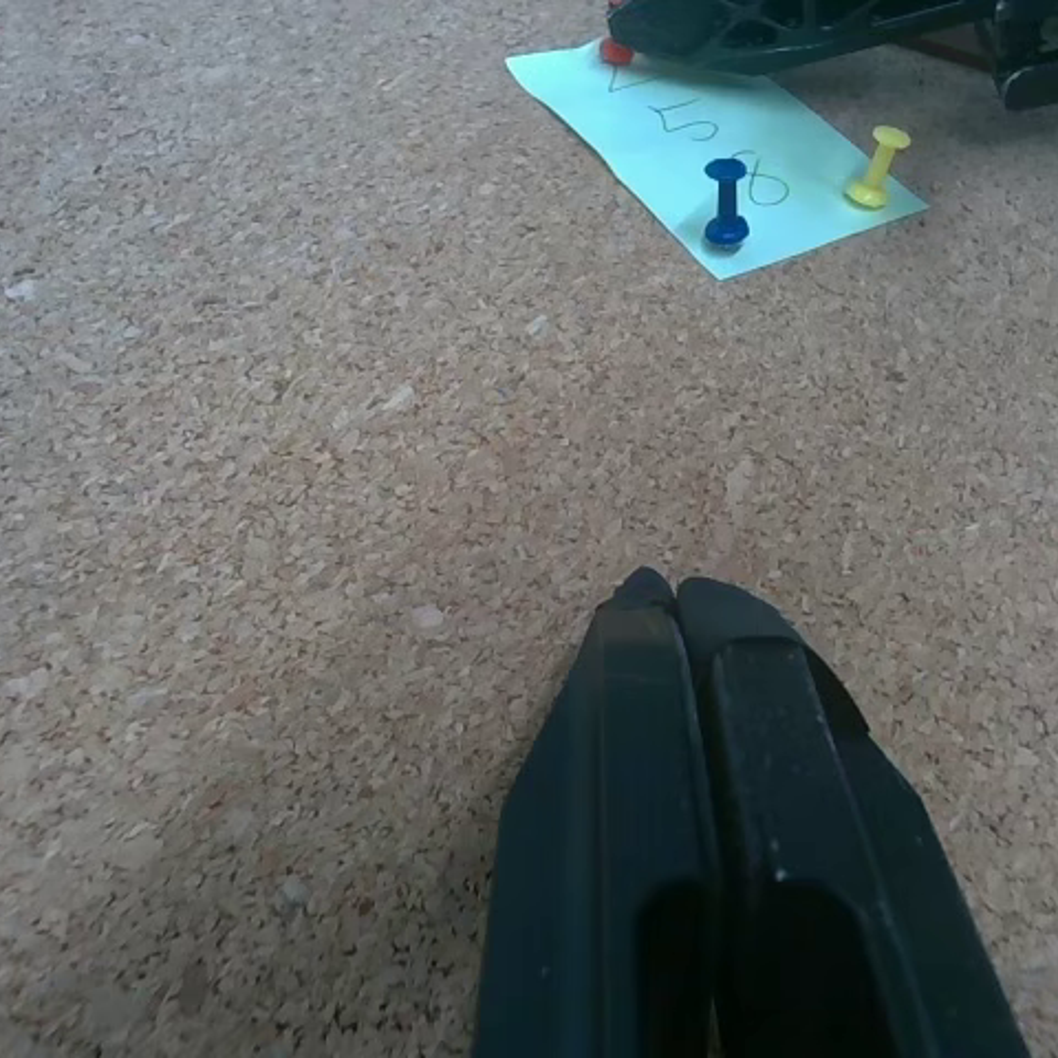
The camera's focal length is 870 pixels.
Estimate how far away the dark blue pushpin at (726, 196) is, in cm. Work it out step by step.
Physical size ≈ 1.4 cm
Edges: (726, 159), (726, 250)
Apparent size = 250 - 159 = 91 px
Distance from the camera = focal length × physical size / apparent size = 870 × 1.4 / 91 = 13.4 cm
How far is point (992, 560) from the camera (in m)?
0.116
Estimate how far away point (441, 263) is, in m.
0.141
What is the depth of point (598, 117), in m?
0.170
